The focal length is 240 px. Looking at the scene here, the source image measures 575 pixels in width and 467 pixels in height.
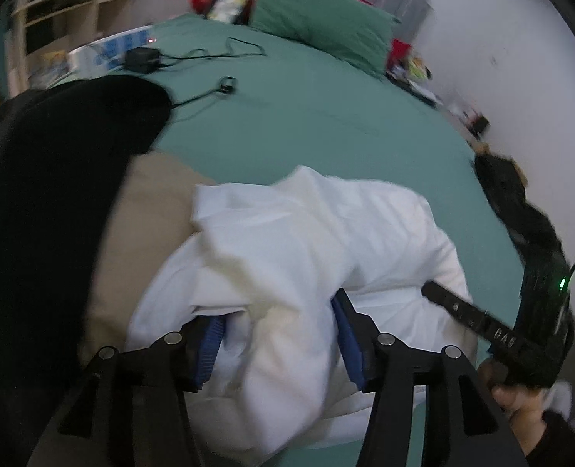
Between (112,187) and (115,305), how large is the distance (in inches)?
2.07

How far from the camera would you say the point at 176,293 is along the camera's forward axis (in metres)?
0.09

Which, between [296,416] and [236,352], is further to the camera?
[236,352]

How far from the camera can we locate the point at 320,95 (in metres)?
0.42

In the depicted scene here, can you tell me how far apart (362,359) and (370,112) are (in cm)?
53.2

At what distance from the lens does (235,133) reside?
0.824 feet

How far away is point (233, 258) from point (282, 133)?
0.24m

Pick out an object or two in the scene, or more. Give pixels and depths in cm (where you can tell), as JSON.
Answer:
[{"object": "white garment", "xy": [296, 245], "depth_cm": 10.7}, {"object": "green bed sheet", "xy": [318, 125], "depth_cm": 33.1}, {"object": "beige garment", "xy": [145, 226], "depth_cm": 9.4}, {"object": "wall", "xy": [486, 59]}, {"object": "green pillow", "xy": [318, 21]}]

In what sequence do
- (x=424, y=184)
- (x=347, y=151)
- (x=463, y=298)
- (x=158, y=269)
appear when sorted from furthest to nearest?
(x=424, y=184)
(x=347, y=151)
(x=463, y=298)
(x=158, y=269)

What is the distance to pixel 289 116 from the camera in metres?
0.32

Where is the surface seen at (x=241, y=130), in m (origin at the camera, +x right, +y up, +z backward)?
(-0.053, 0.122, -0.259)

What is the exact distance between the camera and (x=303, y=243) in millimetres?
110

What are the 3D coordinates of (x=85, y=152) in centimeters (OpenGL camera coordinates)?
(-8.6, 3.5, -6.9)

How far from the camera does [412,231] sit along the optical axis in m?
0.16

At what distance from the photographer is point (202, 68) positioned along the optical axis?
1.094 feet

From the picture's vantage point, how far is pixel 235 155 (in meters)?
0.23

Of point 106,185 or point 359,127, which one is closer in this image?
point 106,185

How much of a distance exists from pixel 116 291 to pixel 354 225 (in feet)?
0.42
